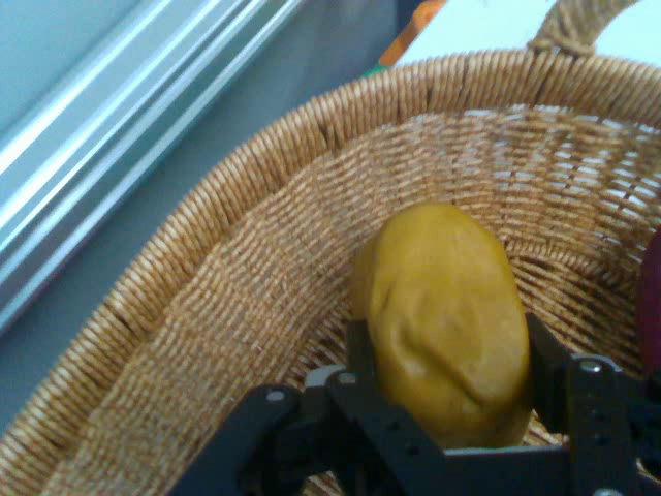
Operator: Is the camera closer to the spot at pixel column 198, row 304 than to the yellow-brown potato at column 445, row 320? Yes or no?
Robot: No.
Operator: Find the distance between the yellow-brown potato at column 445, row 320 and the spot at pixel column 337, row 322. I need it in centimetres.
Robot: 10.3 centimetres.
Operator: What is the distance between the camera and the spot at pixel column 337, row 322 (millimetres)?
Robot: 258 millimetres.
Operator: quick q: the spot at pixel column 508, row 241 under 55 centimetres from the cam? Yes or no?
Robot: Yes.
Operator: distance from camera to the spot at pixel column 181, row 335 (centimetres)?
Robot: 22.9 centimetres.
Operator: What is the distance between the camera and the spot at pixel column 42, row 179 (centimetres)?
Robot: 39.7 centimetres.
